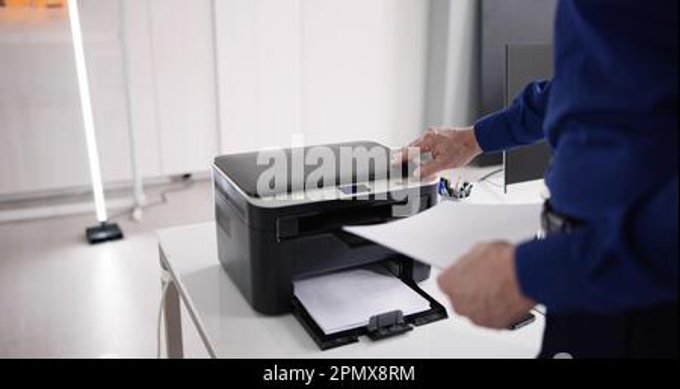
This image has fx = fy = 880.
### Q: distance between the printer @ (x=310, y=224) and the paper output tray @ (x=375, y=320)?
21.3 cm

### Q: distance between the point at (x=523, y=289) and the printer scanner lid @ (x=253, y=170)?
68.4 cm

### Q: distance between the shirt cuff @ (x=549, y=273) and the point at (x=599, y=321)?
17.7 cm

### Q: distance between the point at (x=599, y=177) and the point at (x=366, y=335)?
55.9 cm

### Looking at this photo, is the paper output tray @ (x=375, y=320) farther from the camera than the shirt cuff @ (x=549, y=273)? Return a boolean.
true

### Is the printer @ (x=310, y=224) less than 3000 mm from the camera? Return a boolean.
true

